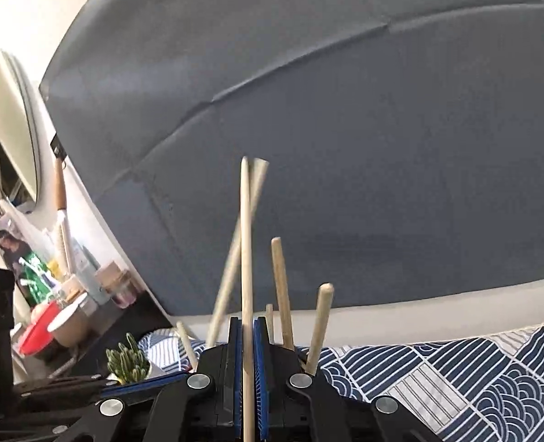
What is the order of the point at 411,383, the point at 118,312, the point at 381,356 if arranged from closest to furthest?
the point at 411,383, the point at 381,356, the point at 118,312

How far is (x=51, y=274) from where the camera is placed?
652mm

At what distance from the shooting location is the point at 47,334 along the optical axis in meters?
0.446

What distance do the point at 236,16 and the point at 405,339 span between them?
1.319ft

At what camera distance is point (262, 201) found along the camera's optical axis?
33.9 cm

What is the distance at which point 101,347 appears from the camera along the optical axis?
446 millimetres

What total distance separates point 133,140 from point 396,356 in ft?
1.482

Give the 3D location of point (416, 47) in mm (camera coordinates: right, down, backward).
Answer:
(133, -161, -194)

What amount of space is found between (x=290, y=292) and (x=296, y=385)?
0.327 metres

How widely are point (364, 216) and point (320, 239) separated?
0.203 feet

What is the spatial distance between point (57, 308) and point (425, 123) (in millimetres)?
783

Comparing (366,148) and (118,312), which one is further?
(118,312)

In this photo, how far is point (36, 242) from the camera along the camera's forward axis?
749 mm

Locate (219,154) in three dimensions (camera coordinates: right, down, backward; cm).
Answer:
(-6.2, -8.1, -33.1)

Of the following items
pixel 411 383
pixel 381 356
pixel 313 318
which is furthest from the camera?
pixel 313 318

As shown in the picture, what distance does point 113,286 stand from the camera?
52.7 cm

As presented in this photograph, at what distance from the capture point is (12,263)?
2.398 ft

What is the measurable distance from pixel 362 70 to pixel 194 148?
0.220m

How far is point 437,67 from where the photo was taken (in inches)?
7.66

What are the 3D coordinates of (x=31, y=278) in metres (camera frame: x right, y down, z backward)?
(-0.864, 0.180, -0.720)

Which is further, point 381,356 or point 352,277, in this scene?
point 352,277

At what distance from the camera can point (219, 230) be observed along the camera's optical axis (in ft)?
1.282

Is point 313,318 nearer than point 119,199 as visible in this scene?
Yes
